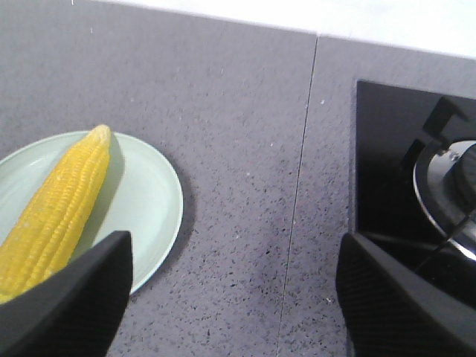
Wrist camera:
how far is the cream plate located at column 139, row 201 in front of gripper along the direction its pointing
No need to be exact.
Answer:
About 22 cm, forward only.
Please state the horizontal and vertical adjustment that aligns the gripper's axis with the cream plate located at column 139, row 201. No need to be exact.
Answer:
To line the gripper up with the cream plate located at column 139, row 201 in its own frame, it should move 9 cm left and 9 cm down.
